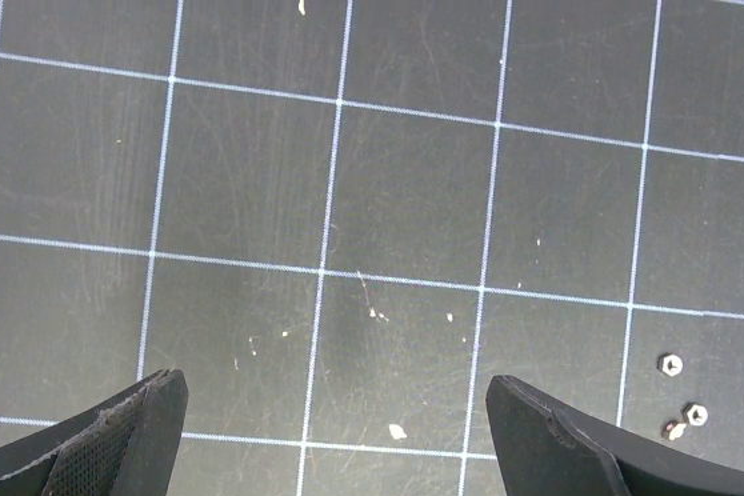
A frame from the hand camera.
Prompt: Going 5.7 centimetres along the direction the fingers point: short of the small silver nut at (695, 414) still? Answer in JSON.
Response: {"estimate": true}

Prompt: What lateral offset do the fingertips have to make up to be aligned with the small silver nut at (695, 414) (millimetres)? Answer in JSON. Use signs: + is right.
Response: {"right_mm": 240}

